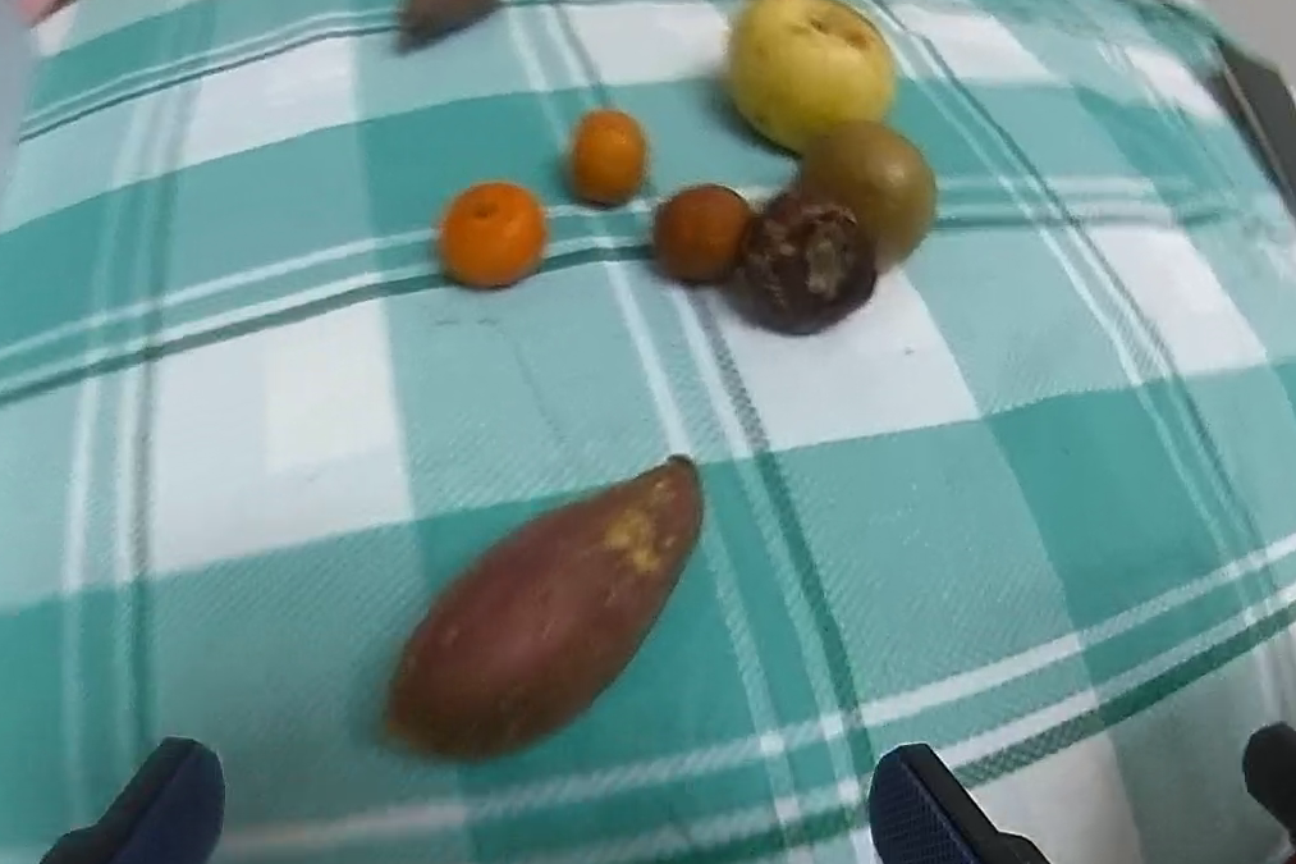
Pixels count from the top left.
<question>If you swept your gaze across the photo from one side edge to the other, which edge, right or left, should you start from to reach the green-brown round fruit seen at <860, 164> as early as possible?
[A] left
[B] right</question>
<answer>B</answer>
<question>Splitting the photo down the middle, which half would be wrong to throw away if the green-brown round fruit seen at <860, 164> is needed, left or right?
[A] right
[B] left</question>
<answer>A</answer>
